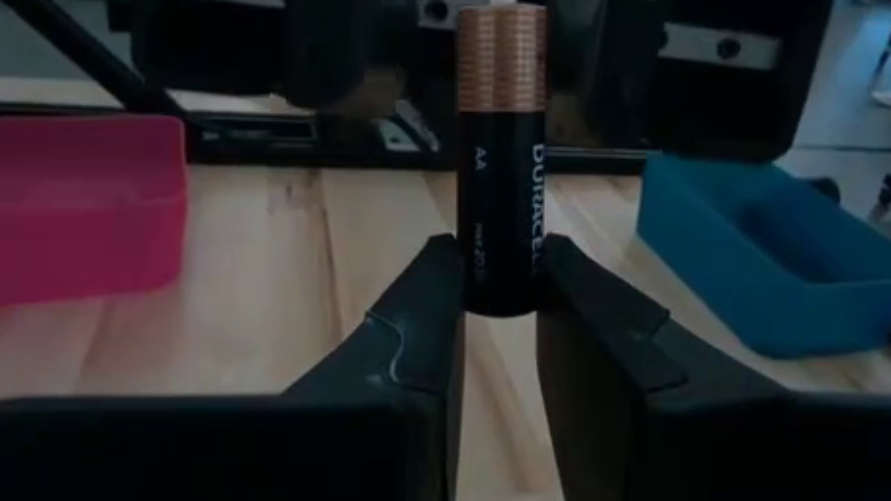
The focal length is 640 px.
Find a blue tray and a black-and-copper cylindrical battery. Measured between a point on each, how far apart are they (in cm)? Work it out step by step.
Blue tray: at (807, 308), depth ≈ 38.7 cm
Black-and-copper cylindrical battery: at (502, 28), depth ≈ 10.1 cm
Offset in the image plane ≈ 24.7 cm
Depth offset = 38.7 − 10.1 = 28.6 cm
Straight-line distance = √(offset in the image plane² + depth offset²) = √(24.7² + 28.6²) = 37.8 cm
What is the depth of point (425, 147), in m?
0.586
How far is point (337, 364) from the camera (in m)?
0.064
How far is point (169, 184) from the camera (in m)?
0.455
